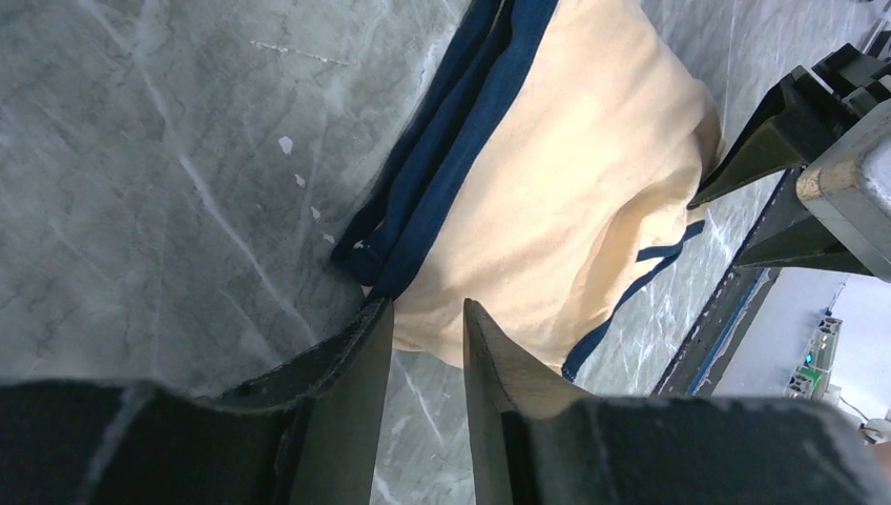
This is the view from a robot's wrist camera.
pointing line of jaws within 0.02 m of the fabric seen at (542, 221)

No

How far must the end effector move forward until its tips are level with the fabric seen at (542, 221)? No need to be exact.

About 0.04 m along the axis.

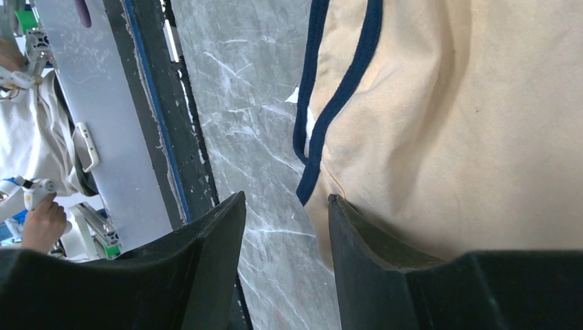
pointing line of jaws within 0.05 m of the fabric seen at (442, 85)

No

